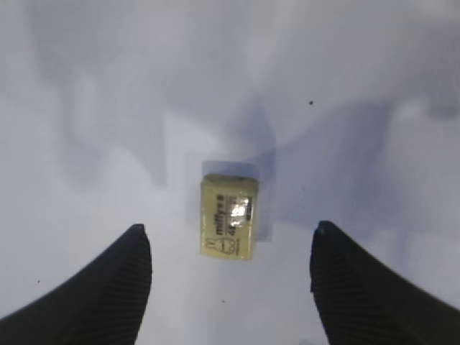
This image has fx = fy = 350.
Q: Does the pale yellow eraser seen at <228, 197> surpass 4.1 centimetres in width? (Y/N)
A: N
